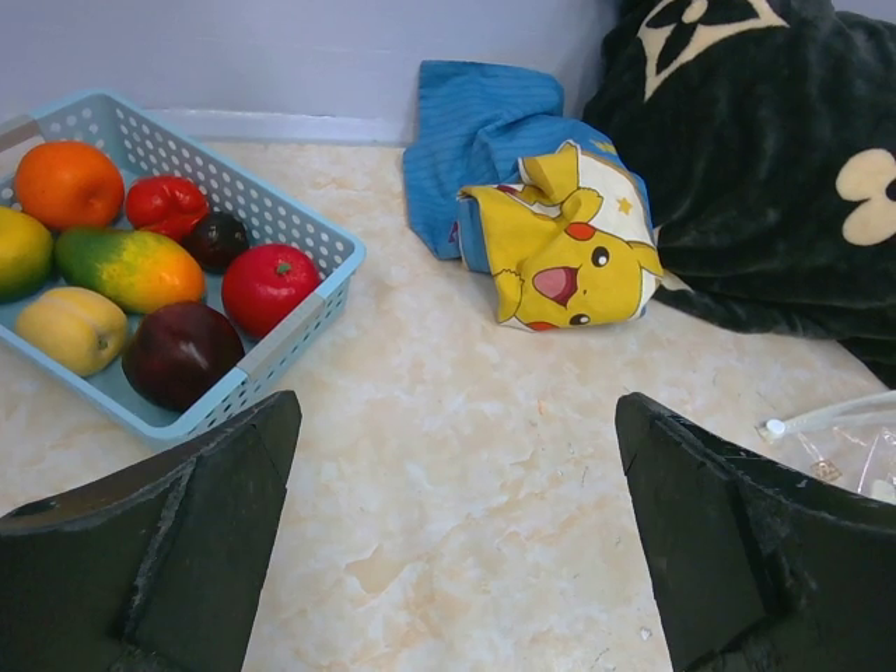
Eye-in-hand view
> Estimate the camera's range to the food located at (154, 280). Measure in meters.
0.406 meters
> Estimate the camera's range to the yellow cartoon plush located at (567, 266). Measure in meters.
0.483 meters
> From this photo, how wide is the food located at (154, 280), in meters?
0.063 meters
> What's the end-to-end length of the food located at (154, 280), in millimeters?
106 millimeters
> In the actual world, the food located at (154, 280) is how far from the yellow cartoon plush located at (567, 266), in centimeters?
33.4 centimeters
